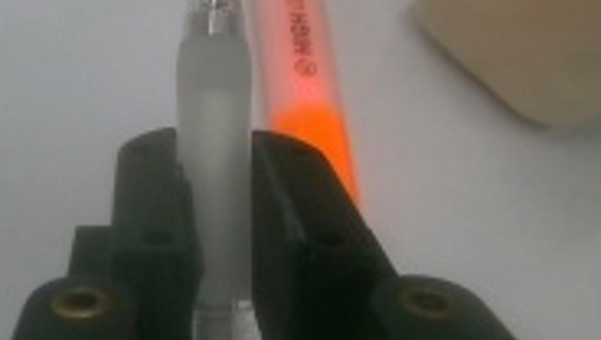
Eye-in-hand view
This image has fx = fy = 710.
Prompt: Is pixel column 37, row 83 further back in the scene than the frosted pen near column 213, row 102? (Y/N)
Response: Y

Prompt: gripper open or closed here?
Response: Closed around an object

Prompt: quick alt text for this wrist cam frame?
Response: Black gripper jaws around a frosted pen, with an orange highlighter and a beige object on a pale surface.

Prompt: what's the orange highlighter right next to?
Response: It's next to the frosted, whitish pen.

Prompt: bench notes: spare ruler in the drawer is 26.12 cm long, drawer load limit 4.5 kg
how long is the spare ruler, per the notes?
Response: The spare ruler is 26.12 cm long.

